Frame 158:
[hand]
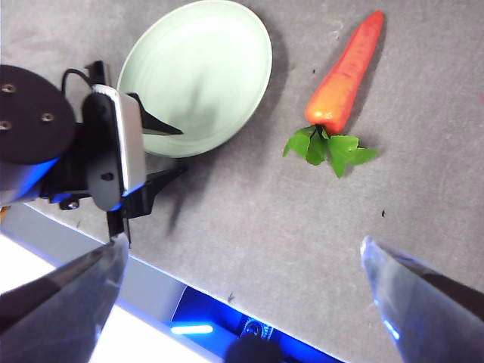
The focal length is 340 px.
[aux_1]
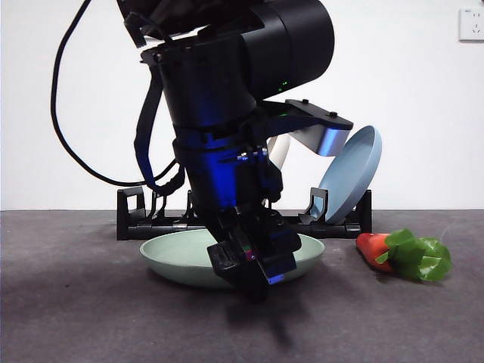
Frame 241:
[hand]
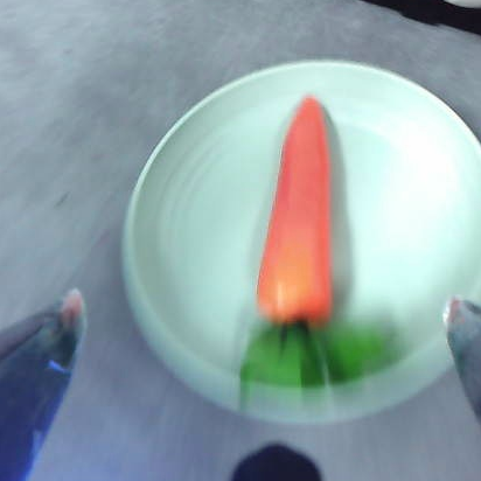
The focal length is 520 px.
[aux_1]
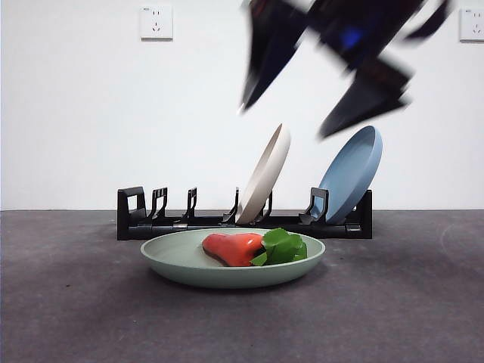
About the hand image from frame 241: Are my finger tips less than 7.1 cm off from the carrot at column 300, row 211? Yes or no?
no
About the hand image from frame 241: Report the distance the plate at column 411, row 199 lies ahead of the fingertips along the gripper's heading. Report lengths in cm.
15.8 cm
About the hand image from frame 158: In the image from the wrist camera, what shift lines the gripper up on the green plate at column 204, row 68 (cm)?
left: 5.2 cm; up: 4.8 cm
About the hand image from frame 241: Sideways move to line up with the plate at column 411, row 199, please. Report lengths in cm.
right: 8.0 cm
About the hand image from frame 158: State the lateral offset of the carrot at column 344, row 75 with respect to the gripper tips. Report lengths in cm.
right: 9.0 cm
